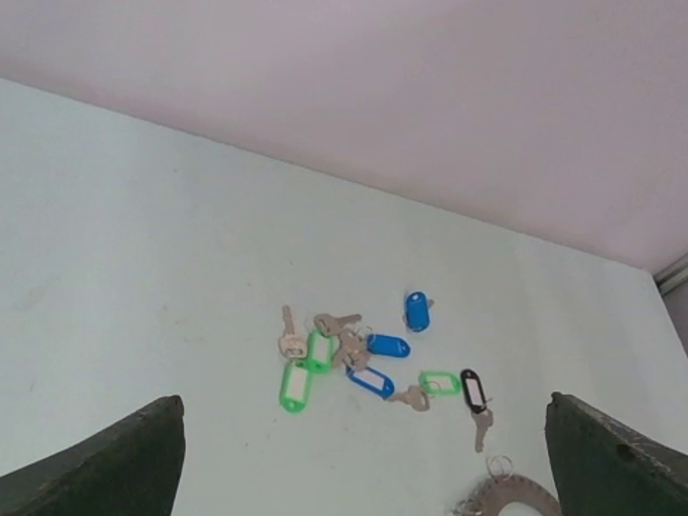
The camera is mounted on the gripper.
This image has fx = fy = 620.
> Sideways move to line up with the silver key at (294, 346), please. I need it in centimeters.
left by 6.5 centimeters
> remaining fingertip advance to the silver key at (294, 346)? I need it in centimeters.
about 25.6 centimeters
